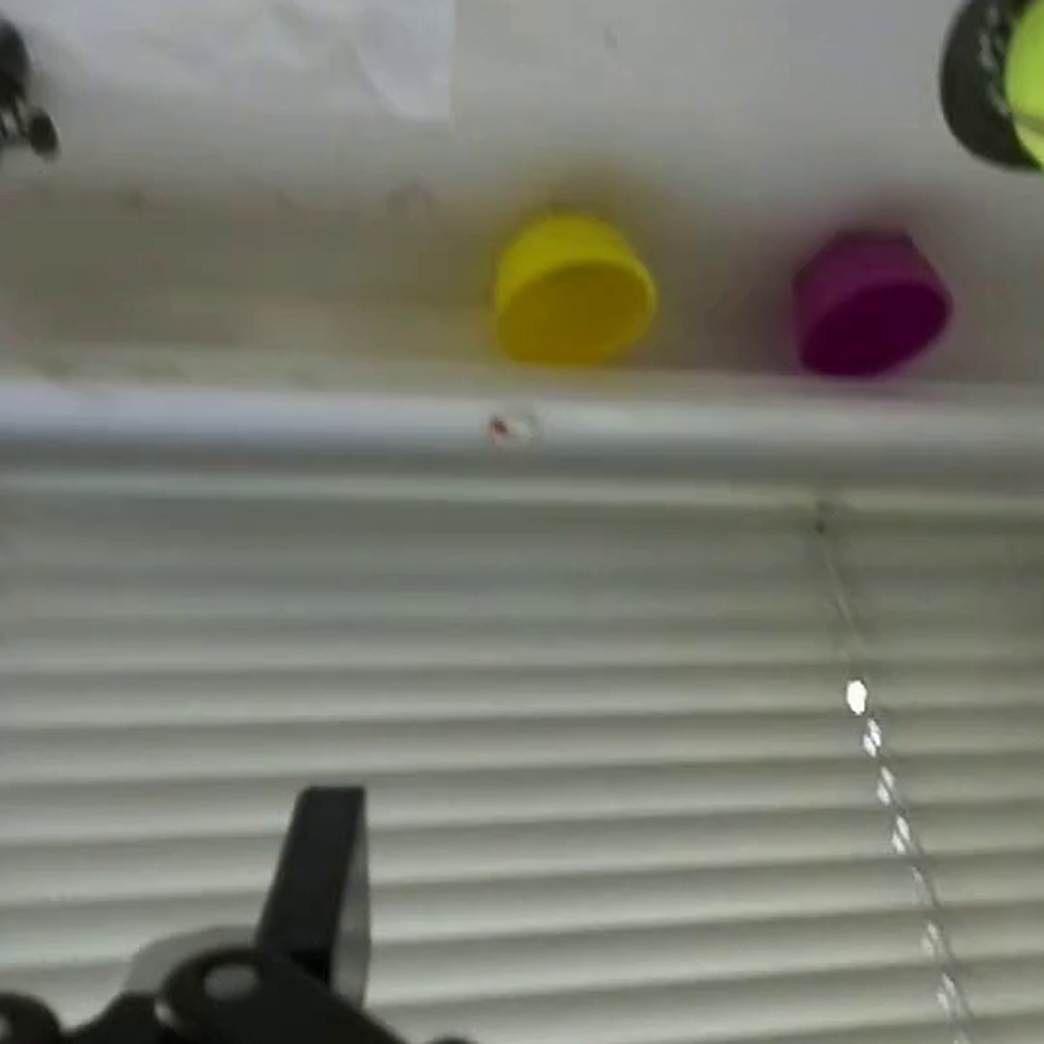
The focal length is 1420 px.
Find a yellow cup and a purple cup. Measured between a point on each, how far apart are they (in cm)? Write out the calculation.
Yellow cup: pixel (575, 290), depth: about 51.4 cm
Purple cup: pixel (872, 304), depth: about 54.5 cm
Difference across the image: about 11.6 cm
Depth difference = 54.5 - 51.4 = 3.1 cm
Distance = sqrt(difference across the image^2 + depth difference^2) = sqrt(11.6^2 + 3.1^2) = 12.0 cm
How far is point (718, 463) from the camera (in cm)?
52.8
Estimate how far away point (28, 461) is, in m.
0.501
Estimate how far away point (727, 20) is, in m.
0.452
